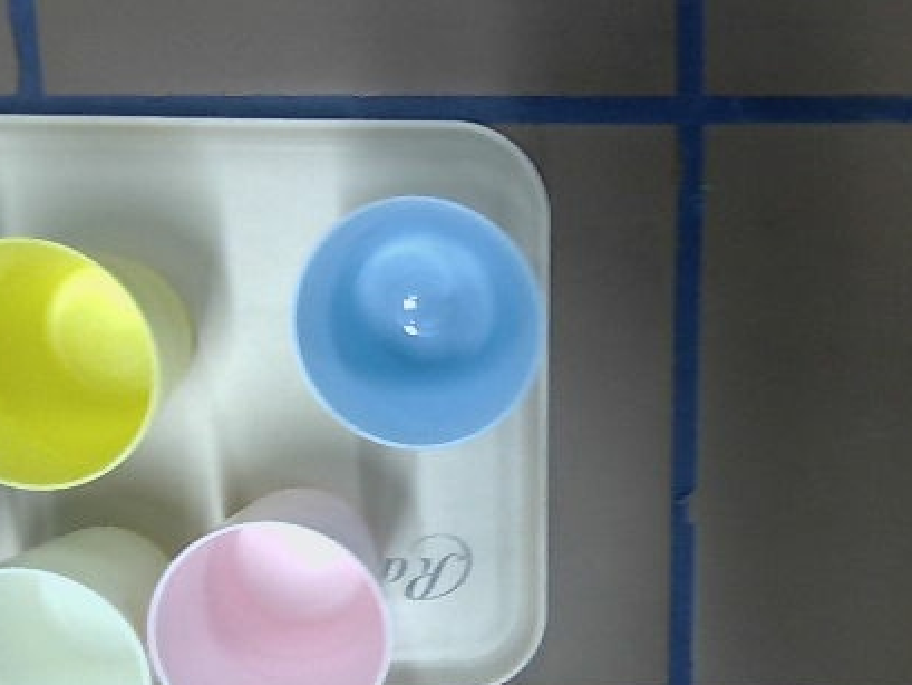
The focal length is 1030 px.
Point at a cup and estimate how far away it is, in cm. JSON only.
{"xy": [268, 621], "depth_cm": 35.6}
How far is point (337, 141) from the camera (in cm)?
36.8
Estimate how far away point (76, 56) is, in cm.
36.4
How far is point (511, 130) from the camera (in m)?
0.374
